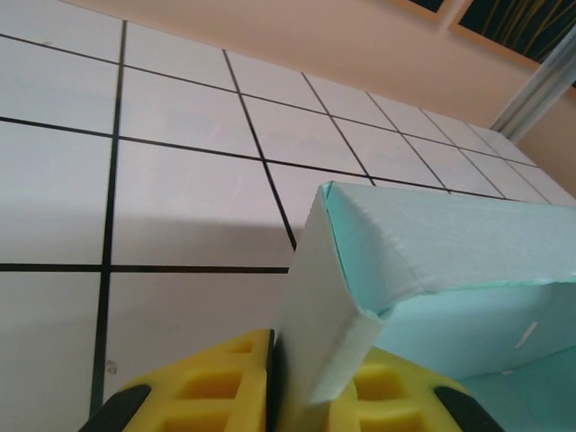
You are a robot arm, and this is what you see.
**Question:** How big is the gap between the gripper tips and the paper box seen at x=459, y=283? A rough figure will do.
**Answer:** approx 5 centimetres

